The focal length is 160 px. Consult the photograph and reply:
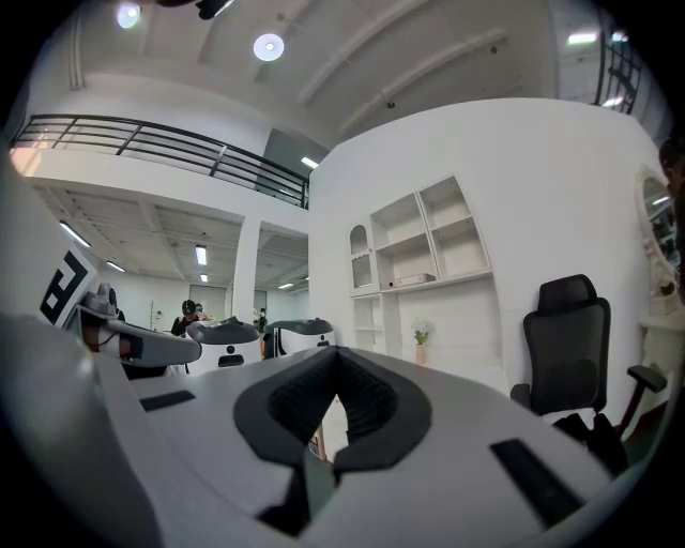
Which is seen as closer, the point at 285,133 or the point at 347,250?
the point at 347,250

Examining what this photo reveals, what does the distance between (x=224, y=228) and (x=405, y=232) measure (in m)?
2.89

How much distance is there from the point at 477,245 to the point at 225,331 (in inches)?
69.42

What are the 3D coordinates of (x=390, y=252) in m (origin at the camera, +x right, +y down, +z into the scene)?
(0.394, -0.139, 1.269)

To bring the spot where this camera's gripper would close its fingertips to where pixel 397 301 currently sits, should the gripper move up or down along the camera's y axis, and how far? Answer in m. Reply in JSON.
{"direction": "down", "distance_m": 0.209}

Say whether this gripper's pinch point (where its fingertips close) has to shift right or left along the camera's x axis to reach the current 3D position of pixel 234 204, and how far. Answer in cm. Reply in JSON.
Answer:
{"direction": "left", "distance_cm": 137.4}

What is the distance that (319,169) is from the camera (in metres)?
2.66

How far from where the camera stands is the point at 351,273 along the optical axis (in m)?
1.35

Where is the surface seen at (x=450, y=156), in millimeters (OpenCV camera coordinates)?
(914, -946, 1046)

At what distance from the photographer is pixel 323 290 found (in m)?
2.04

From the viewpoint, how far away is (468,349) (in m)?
0.83

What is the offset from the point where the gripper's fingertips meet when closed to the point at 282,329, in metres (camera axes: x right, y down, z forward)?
(-0.543, 0.504, 1.301)

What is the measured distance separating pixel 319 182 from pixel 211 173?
1698 millimetres

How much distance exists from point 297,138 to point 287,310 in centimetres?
641.3

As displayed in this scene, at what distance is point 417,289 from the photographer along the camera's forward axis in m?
1.11

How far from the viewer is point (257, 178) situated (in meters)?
2.45

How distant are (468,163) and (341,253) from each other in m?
1.50

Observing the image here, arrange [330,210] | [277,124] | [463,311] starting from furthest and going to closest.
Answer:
[277,124], [330,210], [463,311]

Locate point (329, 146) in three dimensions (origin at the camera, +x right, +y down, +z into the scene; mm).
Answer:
(-326, -3338, 3766)

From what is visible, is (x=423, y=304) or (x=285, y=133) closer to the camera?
(x=423, y=304)

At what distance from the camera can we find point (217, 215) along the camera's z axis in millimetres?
1770

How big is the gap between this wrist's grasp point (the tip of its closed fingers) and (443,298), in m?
1.18

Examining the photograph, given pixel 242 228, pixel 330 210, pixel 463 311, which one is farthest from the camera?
pixel 330 210

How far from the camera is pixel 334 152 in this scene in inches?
94.19

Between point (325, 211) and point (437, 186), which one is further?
point (325, 211)

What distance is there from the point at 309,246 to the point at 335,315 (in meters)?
1.17

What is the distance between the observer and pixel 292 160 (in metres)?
4.09
